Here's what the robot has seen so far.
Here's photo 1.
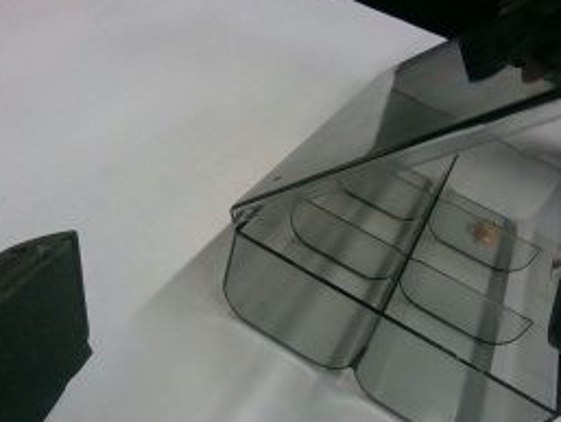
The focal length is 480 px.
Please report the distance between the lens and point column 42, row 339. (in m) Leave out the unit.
0.072
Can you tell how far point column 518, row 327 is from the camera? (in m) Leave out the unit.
0.209
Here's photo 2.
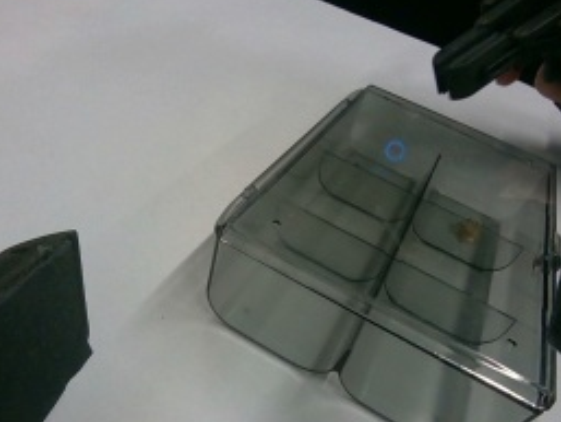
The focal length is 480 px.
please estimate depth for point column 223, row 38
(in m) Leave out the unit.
0.439
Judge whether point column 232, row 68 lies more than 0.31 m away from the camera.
Yes.
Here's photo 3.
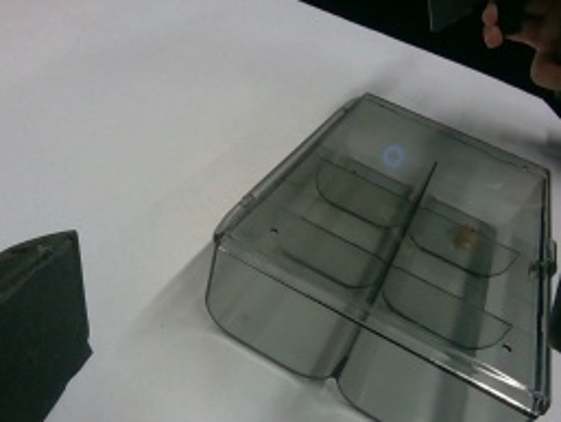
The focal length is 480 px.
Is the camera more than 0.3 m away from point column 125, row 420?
No.
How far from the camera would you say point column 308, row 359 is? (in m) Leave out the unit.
0.183
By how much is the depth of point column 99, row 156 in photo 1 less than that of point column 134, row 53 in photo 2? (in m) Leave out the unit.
0.113
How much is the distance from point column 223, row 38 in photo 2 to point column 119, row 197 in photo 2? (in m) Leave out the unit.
0.250
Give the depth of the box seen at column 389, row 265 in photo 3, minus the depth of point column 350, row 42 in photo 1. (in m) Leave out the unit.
-0.257
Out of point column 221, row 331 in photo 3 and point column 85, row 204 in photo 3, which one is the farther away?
point column 85, row 204 in photo 3
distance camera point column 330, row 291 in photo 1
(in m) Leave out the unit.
0.164
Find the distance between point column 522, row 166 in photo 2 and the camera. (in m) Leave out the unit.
0.286
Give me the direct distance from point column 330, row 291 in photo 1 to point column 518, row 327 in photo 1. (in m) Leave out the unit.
0.102
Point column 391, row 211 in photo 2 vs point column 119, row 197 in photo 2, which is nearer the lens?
point column 119, row 197 in photo 2
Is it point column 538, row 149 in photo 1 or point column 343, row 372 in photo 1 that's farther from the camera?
point column 538, row 149 in photo 1
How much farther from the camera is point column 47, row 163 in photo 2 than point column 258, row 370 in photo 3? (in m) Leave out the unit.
0.060
